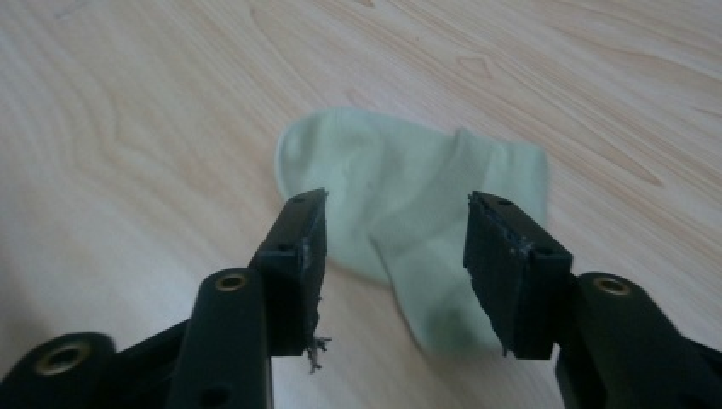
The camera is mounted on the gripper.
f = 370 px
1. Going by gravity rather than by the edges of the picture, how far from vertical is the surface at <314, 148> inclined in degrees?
approx. 88°
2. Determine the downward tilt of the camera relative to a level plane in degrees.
approx. 67°
